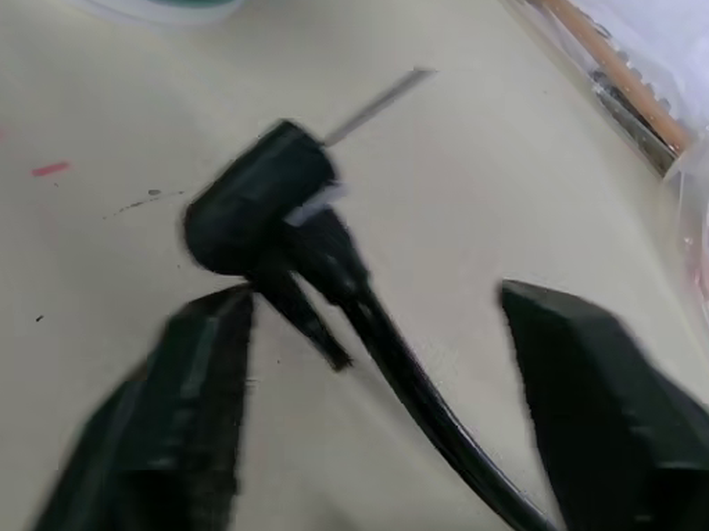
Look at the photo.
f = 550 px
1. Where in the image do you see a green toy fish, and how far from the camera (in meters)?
This photo doesn't show any green toy fish.
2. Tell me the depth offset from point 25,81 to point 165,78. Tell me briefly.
It's 0.032 metres deeper.
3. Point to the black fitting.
257,210
